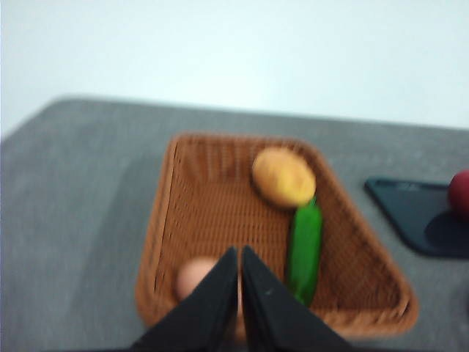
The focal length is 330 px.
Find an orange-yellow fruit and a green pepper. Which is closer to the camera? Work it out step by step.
Orange-yellow fruit: pixel (283, 177), depth ≈ 37.4 cm
Green pepper: pixel (305, 251), depth ≈ 30.8 cm
Compare the depths: 30.8 < 37.4
Answer: green pepper
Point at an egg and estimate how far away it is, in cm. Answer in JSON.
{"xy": [192, 277], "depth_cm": 25.5}
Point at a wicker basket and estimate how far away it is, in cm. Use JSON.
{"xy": [213, 213], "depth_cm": 38.9}
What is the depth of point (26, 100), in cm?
67.2
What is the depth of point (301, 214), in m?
0.348
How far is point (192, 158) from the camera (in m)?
0.432
